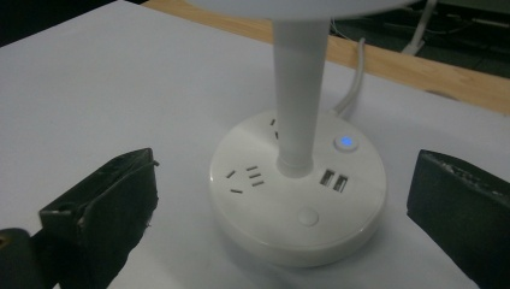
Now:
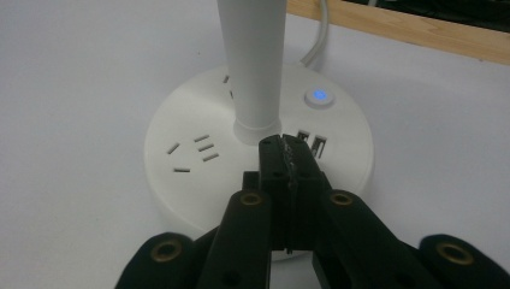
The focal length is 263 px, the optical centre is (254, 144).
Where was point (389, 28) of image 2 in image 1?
[421, 76]
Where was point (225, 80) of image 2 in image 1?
[272, 122]
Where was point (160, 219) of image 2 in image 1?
[214, 226]
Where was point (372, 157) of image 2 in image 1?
[383, 196]
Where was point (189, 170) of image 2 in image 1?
[242, 191]
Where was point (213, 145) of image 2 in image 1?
[260, 174]
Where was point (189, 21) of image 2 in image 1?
[243, 64]
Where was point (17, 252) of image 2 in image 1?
hidden
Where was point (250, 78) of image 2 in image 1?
[293, 132]
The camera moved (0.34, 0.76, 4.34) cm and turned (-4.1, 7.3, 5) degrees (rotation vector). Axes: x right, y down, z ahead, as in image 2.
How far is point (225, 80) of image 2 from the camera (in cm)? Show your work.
Match in image 1: (272, 122)
Lens distortion: small
Corrected for the turn = (272, 122) rotated by (4.1, -7.3, -5) degrees = (236, 103)
Shift in y = 103 - 80 = 23 px
Pixels from centre = 103 - 144 = -41 px
Depth = (focal length × move down - pixels from centre × move ahead) / shift = (263 × 0.76 - (-41) × 4.34) / 23 = (199.88 - (-177.94)) / 23 = 377.82 / 23 = 16.4 cm
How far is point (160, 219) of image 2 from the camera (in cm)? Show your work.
Match in image 1: (214, 226)
Lens distortion: small
Corrected for the turn = (214, 226) rotated by (4.1, -7.3, -5) degrees = (187, 212)
Shift in x = 187 - 160 = 27 px
Pixels from centre = 187 - 254 = -67 px
Depth = (focal length × move right - pixels from centre × move ahead) / shift = (263 × 0.34 - (-67) × 4.34) / 27 = (89.42 - (-290.78)) / 27 = 380.2 / 27 = 14.1 cm
